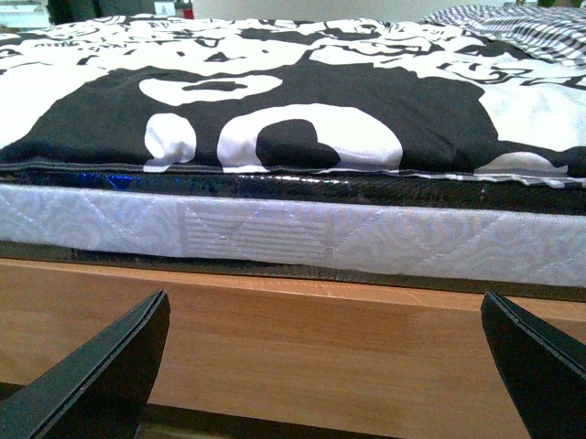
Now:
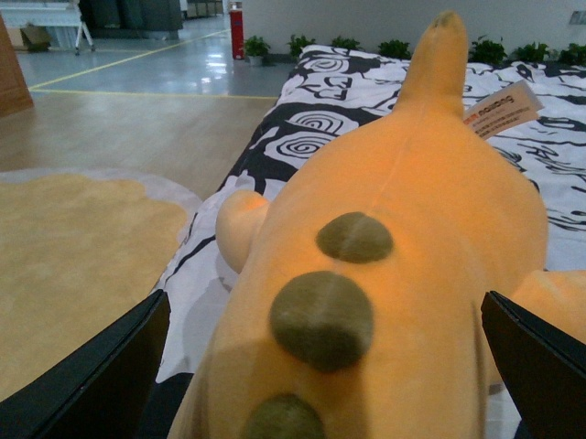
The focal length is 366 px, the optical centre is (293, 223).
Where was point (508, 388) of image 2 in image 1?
on the gripper
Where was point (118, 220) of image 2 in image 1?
hidden
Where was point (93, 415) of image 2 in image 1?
on the gripper
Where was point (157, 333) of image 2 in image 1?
on the gripper
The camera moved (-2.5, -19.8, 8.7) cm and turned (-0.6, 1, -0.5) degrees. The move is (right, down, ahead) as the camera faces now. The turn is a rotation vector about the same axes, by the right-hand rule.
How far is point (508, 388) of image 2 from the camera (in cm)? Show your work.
Same point in image 1: it moves with the camera, so can't triangulate
Depth by eye ≈ 9.2 cm
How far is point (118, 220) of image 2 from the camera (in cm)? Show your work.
Same point in image 1: hidden, so can't triangulate
Depth by eye ≈ 127.7 cm
